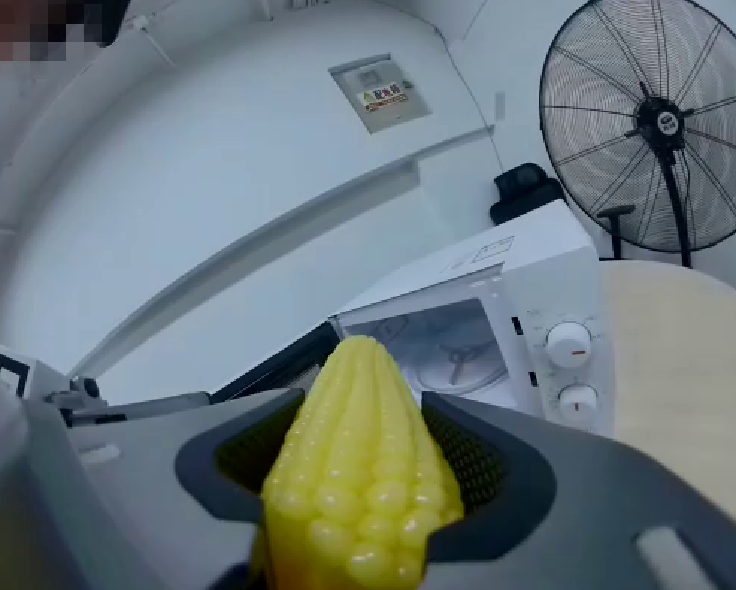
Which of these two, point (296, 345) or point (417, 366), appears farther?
point (417, 366)

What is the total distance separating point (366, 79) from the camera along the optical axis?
3.540 feet

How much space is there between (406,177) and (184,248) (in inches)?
53.11

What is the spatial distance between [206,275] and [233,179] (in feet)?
1.869

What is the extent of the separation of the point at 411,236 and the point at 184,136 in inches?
59.47

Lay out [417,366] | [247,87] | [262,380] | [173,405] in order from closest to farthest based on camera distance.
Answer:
[173,405], [262,380], [417,366], [247,87]

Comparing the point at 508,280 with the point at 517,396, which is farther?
the point at 517,396

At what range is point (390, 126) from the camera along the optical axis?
1.105m

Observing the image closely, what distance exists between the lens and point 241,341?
1218 millimetres

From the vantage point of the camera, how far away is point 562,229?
0.605 ft

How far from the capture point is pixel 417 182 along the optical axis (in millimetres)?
1281

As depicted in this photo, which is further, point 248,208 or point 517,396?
point 248,208

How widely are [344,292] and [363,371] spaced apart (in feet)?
3.861

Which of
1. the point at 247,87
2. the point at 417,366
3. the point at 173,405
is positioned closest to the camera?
the point at 173,405

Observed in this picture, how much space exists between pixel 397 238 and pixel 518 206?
2.411 feet

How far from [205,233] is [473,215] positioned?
5.033 ft

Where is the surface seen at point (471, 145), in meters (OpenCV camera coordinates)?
(0.656, -0.939, 1.195)

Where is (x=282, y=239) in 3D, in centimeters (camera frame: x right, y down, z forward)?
(-48.1, -31.1, 120.8)

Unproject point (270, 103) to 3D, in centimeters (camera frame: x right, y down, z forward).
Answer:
(-55.5, -108.9, 98.7)

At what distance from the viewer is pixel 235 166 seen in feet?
3.295

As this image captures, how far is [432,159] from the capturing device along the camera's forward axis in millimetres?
1188

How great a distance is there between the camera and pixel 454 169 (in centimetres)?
120.8

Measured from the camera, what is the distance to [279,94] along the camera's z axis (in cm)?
98.8
